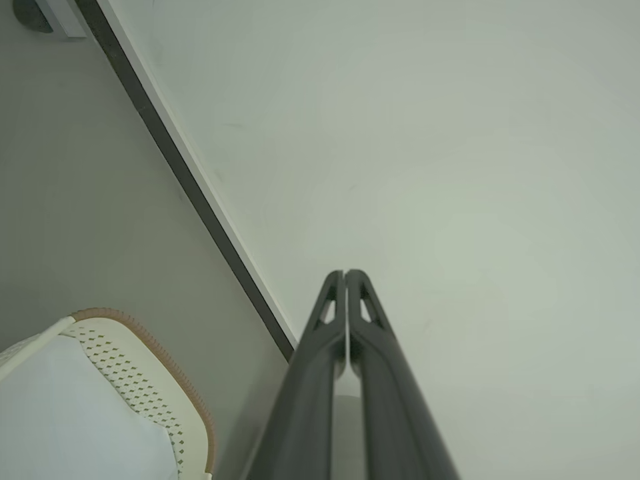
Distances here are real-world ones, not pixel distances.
Determine the distance from the spot at (110, 356) to the spot at (113, 249). Tell me briefly.

Somewhere around 222 millimeters.

So which is further, the spot at (20, 112) or the spot at (227, 81)? Answer in a sentence.

That would be the spot at (227, 81).

Which one is closer to the lens, the spot at (113, 249) or the spot at (110, 356), in this image? Answer in a sentence.

It looks like the spot at (110, 356) is nearer.

